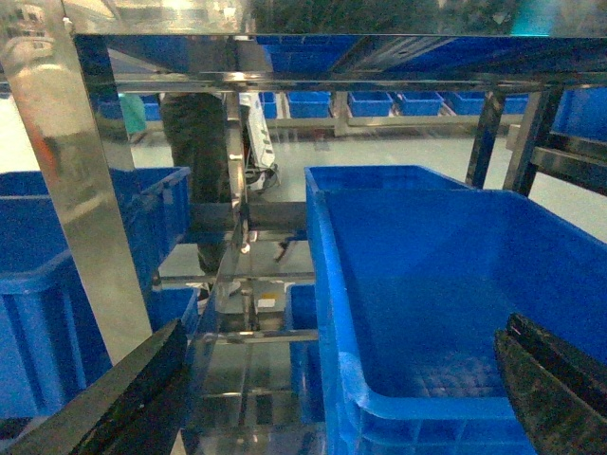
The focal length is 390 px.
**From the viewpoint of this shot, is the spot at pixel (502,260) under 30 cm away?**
No

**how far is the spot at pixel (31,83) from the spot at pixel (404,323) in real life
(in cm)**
Around 50.3 cm

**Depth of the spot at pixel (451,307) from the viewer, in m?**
Around 0.596 m

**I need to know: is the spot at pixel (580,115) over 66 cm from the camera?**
Yes

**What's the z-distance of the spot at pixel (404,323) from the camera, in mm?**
Around 560 mm

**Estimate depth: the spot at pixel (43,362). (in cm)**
Around 37.7 cm

